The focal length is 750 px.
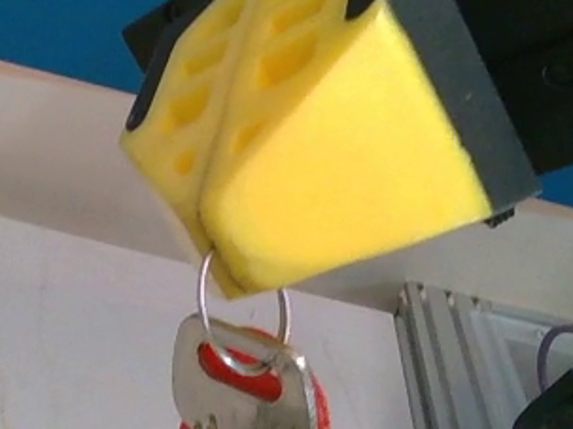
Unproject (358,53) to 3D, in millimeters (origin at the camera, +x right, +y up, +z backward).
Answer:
(9, 21, -99)

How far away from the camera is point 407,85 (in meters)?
0.102

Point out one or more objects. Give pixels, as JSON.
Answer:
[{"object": "keys", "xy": [239, 397]}]

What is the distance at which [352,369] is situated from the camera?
64.8cm

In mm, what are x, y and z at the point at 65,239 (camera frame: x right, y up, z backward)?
(-208, -23, -681)

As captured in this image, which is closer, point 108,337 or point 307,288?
point 108,337

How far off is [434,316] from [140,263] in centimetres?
29.0

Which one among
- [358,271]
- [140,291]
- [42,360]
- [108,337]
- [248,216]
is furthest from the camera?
[358,271]

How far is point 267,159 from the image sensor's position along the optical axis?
96 mm

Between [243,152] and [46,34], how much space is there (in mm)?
623

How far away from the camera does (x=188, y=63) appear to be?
130mm

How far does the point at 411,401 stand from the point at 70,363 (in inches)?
11.17

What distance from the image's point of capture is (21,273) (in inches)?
24.45

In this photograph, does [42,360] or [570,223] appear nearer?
[42,360]

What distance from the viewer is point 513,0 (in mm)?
149

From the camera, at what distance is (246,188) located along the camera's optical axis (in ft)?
0.312

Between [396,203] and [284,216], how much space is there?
0.016 metres

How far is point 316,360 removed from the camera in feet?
2.112
